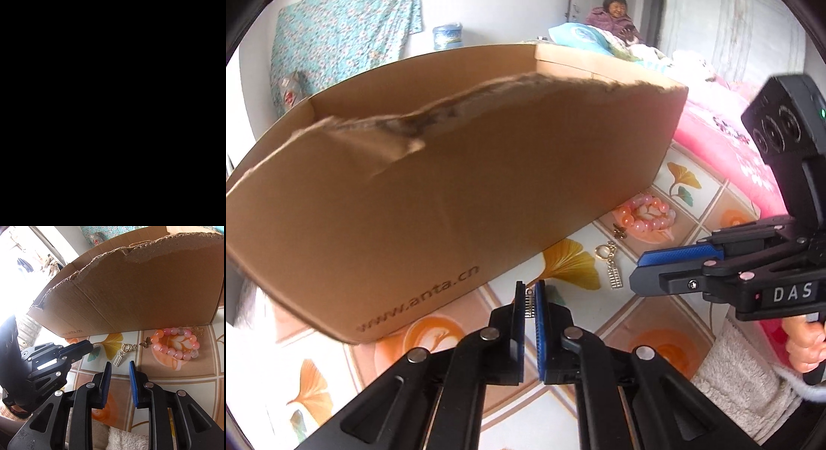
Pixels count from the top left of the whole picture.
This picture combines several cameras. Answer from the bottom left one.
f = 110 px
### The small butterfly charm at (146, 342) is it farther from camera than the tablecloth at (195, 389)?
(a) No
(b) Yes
b

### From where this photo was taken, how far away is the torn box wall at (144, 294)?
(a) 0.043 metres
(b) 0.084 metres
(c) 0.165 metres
b

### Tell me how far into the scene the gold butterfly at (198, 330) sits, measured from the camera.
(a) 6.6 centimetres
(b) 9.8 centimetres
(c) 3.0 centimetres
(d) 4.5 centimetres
b

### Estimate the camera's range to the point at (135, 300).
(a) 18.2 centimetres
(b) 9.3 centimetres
b

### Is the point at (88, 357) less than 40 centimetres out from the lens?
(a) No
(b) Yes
b

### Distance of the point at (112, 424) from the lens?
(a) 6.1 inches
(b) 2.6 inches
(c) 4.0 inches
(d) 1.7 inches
c

